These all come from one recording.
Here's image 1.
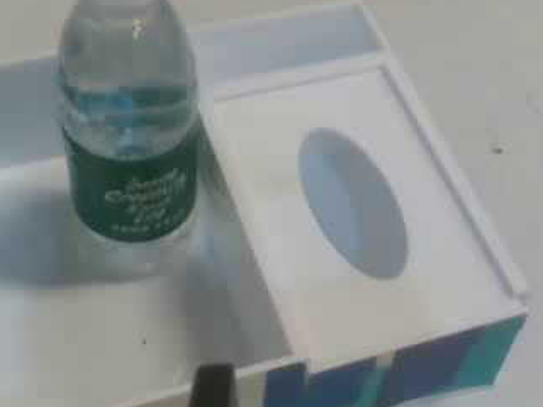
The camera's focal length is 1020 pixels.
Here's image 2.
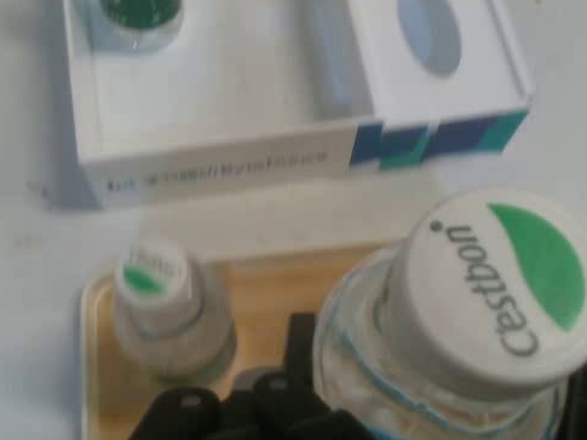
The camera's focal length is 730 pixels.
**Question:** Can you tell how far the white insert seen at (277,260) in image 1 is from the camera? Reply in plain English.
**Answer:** Relative to the camera, the white insert seen at (277,260) in image 1 sits at a depth of 44.0 cm.

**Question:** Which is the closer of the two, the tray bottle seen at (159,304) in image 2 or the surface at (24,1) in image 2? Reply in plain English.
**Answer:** Of the tray bottle seen at (159,304) in image 2 and the surface at (24,1) in image 2, the shallower in depth is the tray bottle seen at (159,304) in image 2.

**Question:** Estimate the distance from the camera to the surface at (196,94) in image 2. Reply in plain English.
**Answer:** From the lens, the surface at (196,94) in image 2 is about 55.7 cm away.

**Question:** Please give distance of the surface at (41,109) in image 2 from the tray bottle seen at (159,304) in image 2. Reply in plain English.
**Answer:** Measured point to point, the surface at (41,109) in image 2 and the tray bottle seen at (159,304) in image 2 are 29.8 cm apart.

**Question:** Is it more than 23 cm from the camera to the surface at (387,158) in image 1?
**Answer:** yep

